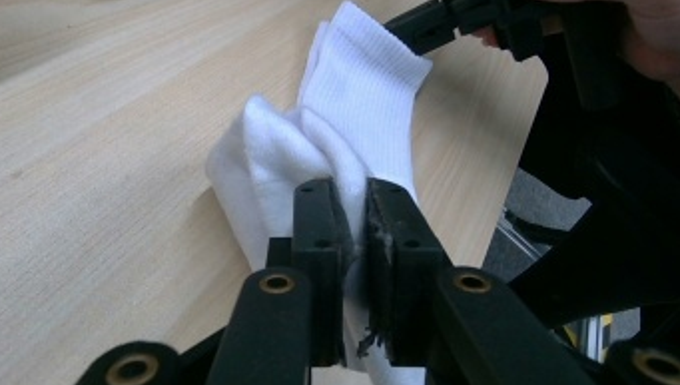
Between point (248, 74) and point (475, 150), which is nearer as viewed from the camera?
point (248, 74)

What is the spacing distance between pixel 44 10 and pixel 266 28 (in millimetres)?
115

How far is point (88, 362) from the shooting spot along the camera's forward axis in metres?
0.138

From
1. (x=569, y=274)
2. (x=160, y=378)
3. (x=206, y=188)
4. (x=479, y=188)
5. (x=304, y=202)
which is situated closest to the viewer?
(x=160, y=378)

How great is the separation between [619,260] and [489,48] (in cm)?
21.3

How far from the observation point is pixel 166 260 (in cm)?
16.6

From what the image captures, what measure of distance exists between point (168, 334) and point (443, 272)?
12.0cm

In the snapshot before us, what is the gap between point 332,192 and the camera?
109mm

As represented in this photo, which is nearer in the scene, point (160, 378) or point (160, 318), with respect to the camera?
point (160, 378)

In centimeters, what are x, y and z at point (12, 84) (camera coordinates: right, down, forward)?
(-13.1, -4.3, 16.4)

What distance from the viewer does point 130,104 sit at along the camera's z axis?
187mm

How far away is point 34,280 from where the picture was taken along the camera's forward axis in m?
0.140

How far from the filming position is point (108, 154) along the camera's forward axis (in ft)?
0.565

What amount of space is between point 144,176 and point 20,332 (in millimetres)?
71

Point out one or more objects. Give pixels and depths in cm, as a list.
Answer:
- fabric (359, 94): 25.7 cm

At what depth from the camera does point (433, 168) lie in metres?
0.277

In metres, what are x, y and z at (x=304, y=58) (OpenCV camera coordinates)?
(-0.022, -0.081, 0.261)

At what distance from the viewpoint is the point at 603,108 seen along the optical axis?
273 millimetres
